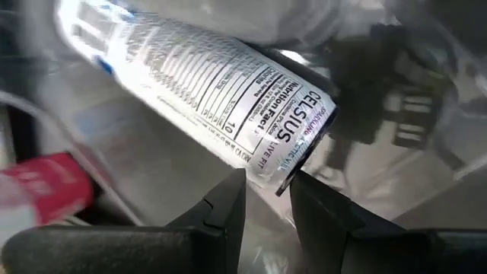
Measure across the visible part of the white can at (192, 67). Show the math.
Real size ≈ 4.8 cm
Edge pixels: (160, 113), (216, 35)
Apparent size = √((216 - 160)² + (113 - 35)²) = 96 px
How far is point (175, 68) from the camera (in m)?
0.115
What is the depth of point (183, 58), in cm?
11.5
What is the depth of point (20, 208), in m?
0.197
